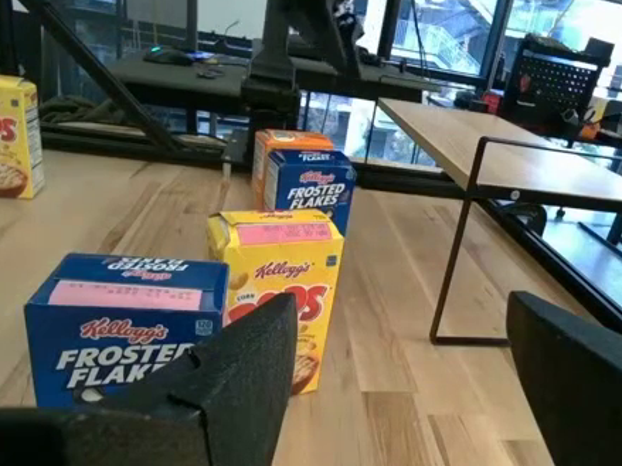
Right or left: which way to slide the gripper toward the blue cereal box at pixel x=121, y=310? Confirmed: left.
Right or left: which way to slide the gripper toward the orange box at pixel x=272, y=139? Confirmed: left.
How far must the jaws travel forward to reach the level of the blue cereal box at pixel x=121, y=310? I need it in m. The blue cereal box at pixel x=121, y=310: 0.060 m.
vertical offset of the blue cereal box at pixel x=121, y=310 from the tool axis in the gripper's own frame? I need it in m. It's 0.036 m down in the gripper's frame.
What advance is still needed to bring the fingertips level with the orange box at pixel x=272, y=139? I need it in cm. 34.7 cm more.
